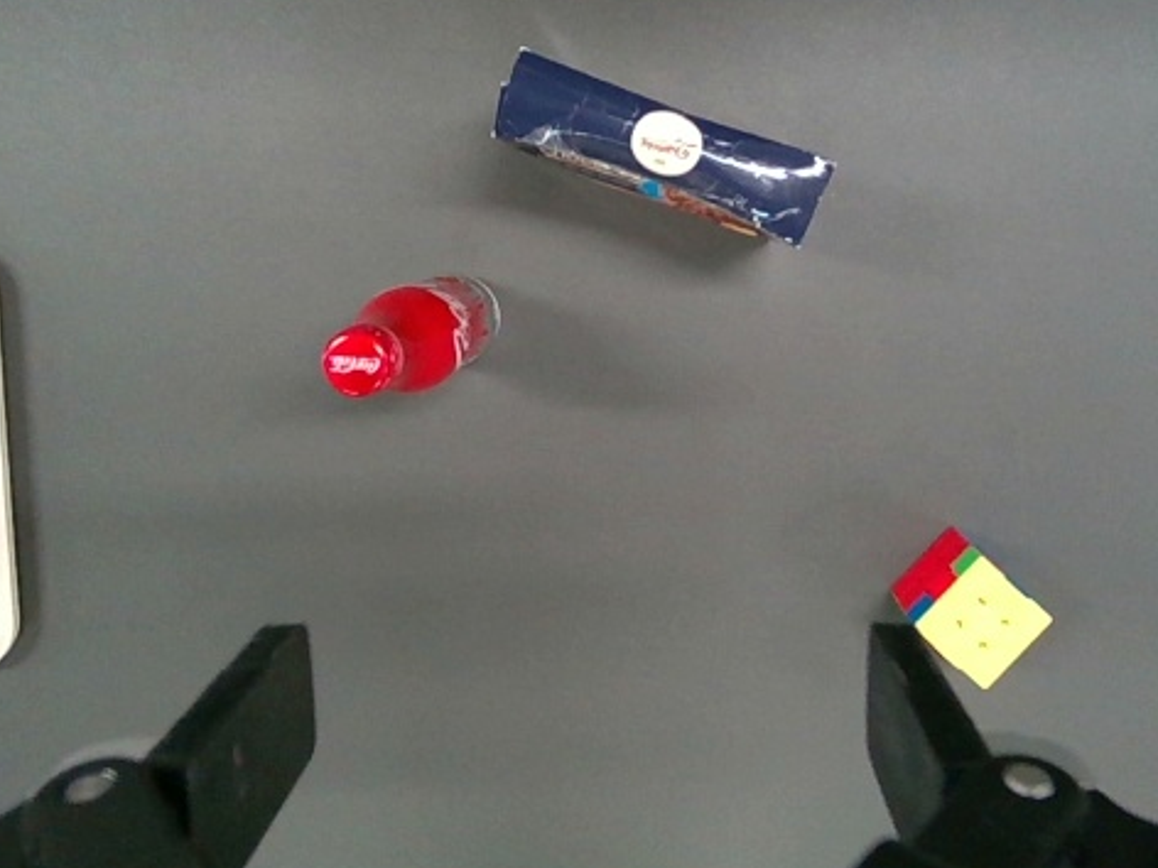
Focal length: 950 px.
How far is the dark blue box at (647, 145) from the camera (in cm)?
44.2
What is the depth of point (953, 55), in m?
0.556
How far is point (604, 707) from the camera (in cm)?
59.0
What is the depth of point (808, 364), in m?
0.572
